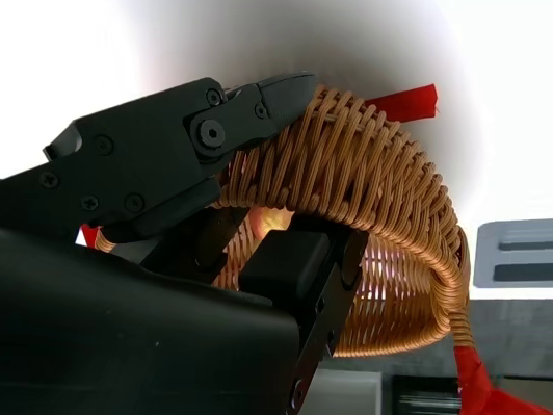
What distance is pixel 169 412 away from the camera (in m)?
0.067

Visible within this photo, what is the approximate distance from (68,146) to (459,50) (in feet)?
0.592

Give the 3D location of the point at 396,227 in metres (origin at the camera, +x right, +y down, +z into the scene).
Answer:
(0.040, 0.007, 0.134)

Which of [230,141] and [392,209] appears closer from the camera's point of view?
[230,141]

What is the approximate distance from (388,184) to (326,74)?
0.102 metres

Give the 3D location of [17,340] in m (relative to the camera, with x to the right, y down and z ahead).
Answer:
(-0.033, 0.017, 0.053)

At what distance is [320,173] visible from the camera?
0.122 metres

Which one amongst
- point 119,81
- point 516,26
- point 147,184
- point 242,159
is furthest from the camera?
point 119,81

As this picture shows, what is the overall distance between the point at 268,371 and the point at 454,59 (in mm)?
177

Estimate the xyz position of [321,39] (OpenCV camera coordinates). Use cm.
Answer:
(2.2, -8.0, 19.5)

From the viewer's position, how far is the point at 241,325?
7.5 cm

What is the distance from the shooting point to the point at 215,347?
7.1 cm

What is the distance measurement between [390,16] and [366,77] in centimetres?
3.4

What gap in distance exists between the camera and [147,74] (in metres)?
0.226

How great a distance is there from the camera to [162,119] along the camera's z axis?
3.16 inches

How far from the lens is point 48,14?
0.672ft

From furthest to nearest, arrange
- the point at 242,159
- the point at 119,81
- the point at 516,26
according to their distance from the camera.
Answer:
the point at 119,81, the point at 516,26, the point at 242,159

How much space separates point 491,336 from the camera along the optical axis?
67.02 inches

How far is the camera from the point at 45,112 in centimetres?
26.1

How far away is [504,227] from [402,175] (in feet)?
0.688

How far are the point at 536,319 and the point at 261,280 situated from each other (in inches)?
69.84

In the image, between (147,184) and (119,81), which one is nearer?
(147,184)

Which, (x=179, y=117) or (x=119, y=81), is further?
(x=119, y=81)
